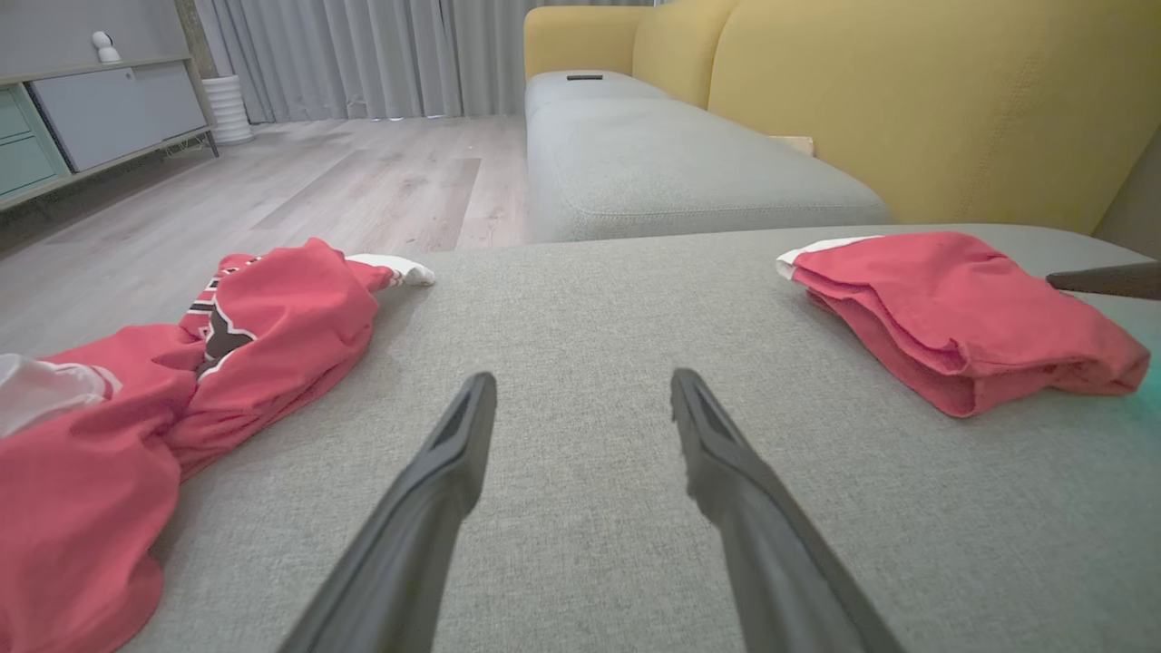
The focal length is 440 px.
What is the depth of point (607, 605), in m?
0.17
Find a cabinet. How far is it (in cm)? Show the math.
Location: (109, 110)
Endpoints: (107, 70), (133, 152)
Size in the image = √((133 - 107)² + (152 - 70)²) = 86 px
True size ≈ 33.0 cm
Distance from the camera = focal length · true size / size in the image = 440 · 33.0 / 86 = 168.8 cm
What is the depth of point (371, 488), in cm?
21.0
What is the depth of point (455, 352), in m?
0.29
